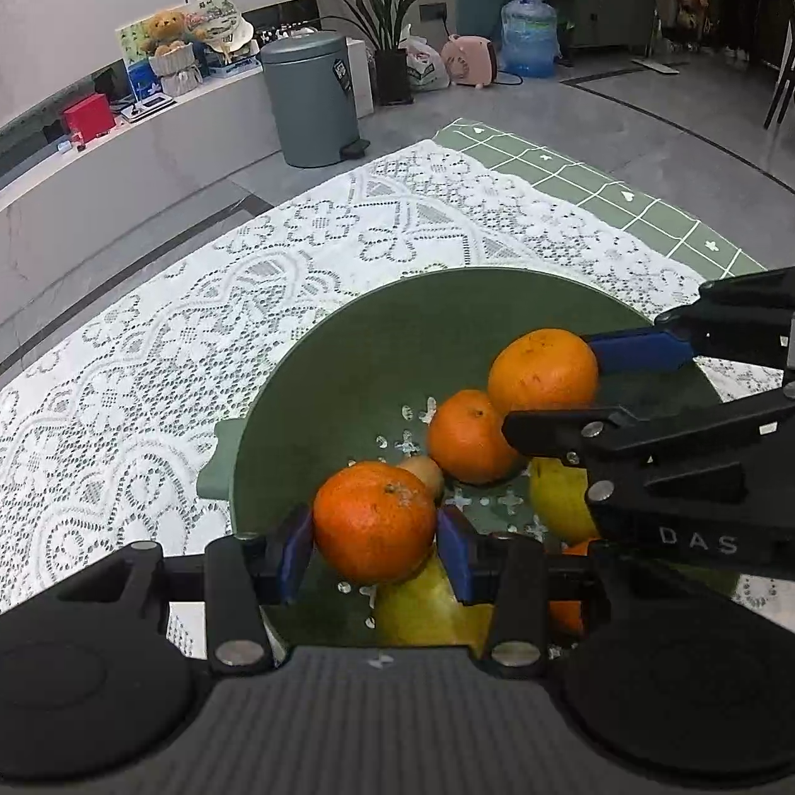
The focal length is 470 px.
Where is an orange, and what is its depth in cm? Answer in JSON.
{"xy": [375, 511], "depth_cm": 14.1}
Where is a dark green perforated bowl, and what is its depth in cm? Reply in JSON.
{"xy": [353, 389], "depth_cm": 22.6}
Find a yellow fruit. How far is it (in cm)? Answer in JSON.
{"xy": [417, 611], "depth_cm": 15.4}
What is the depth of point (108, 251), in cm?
118.6
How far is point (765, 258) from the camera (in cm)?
94.9
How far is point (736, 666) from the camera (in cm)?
4.5
